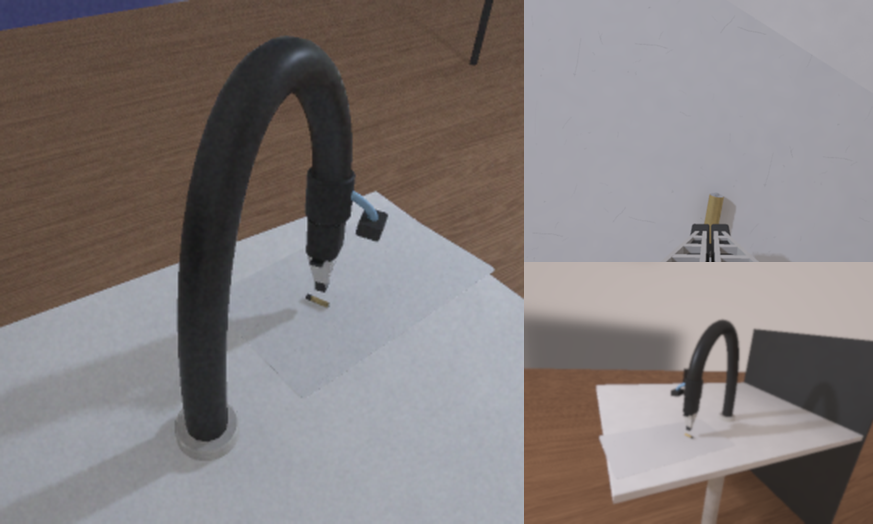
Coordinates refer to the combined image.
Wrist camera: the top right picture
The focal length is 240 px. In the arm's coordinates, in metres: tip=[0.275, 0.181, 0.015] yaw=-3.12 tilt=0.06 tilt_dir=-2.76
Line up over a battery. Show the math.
Battery: at (713, 212)
Going straight down, the gripper lands at: (708, 222)
Error right in the picture ≈ 0.004 m
Error up in the picture ≈ 0.007 m
Picture right, in the arm's axes = (cos(yaw), sin(yaw)) = (cos(-3.12), sin(-3.12)) = (-1.000, -0.022)
Picture up, in the arm's axes = (-sin(yaw), cos(yaw)) = (0.022, -1.000)
Move = error right · picture right + error up · picture up = 0.004 · (-1.000, -0.022) + 0.007 · (0.022, -1.000) = (-0.004, -0.007) m
Target = tip + move = (0.275, 0.181) + (-0.004, -0.007) = (0.271, 0.174) m
Distance to move = √((-0.004)² + (-0.007)²) = 0.008 m
Lined up already (within 0.02 m)? 0.008 < 0.02, so yes
